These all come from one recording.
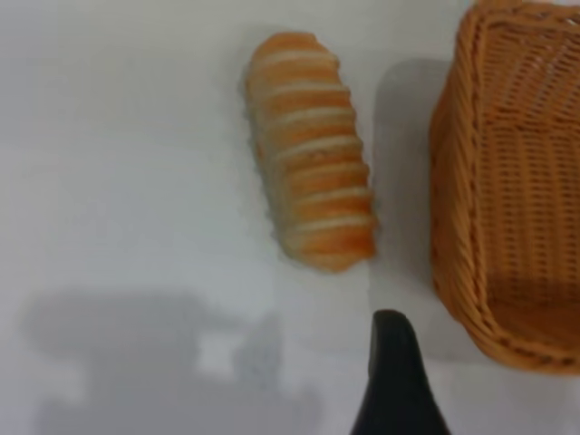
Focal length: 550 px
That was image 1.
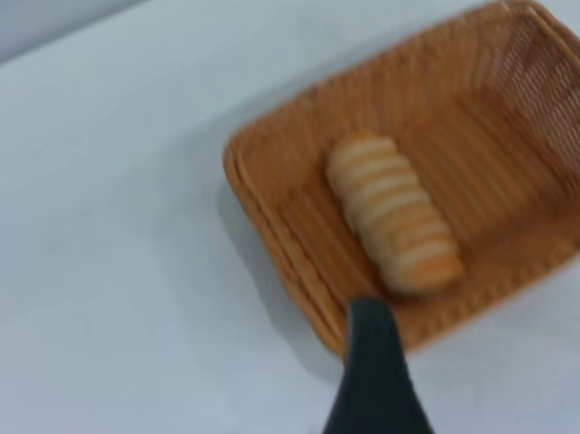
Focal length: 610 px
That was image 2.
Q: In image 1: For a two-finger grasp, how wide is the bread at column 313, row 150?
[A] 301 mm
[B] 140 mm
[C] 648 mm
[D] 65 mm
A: [D]
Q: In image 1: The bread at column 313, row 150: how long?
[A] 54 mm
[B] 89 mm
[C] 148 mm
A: [C]
